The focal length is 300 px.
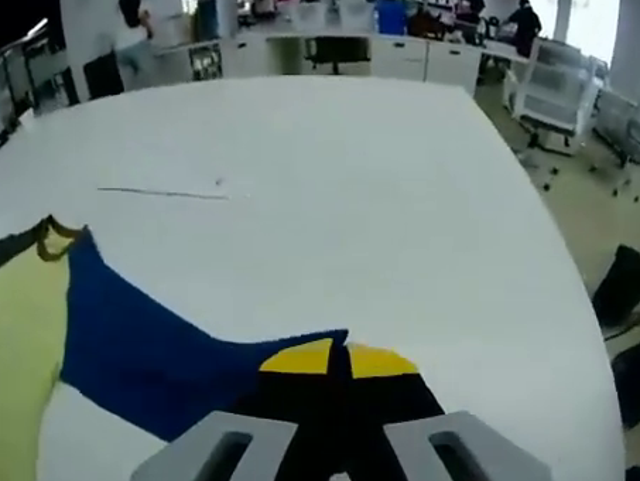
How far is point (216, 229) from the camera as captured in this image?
35.0 cm

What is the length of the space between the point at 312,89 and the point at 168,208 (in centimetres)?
51.7

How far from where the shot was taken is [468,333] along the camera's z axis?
23.8cm

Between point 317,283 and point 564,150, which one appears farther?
point 564,150

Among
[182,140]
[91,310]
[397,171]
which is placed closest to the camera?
[91,310]

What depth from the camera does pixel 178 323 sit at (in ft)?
0.84

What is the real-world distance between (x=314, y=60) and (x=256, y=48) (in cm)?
96.8

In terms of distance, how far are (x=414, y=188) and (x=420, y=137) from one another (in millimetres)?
166

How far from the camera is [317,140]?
0.50 m

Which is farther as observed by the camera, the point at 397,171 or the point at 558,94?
the point at 558,94

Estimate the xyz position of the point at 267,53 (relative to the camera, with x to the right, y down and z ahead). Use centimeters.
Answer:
(-41.4, -137.7, 189.1)

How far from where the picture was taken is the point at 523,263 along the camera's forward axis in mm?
284

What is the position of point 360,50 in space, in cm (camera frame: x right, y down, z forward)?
(39.6, -193.0, 259.0)

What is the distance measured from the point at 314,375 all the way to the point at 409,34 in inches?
91.43

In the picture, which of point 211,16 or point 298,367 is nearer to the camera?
point 298,367

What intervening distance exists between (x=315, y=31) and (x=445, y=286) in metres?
2.14

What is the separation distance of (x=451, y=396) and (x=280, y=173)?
1.182 feet

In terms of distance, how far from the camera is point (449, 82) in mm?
1801

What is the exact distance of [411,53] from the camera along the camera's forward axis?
1.71m

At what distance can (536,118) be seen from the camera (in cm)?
132.9

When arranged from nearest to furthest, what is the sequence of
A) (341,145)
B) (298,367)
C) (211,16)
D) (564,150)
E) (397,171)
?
(298,367), (397,171), (341,145), (211,16), (564,150)

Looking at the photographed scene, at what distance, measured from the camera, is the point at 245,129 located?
0.55 m

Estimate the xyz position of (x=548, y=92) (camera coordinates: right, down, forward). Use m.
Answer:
(1.408, -0.881, 1.275)
